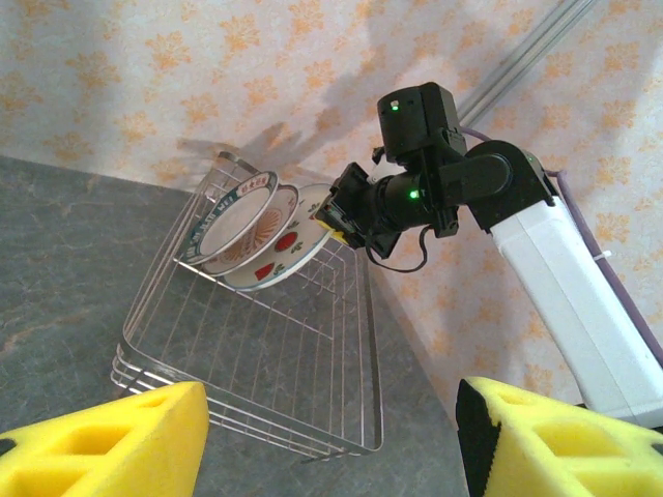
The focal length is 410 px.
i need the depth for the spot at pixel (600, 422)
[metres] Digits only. 0.068
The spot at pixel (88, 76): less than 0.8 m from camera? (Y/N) Y
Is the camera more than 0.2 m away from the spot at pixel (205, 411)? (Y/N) N
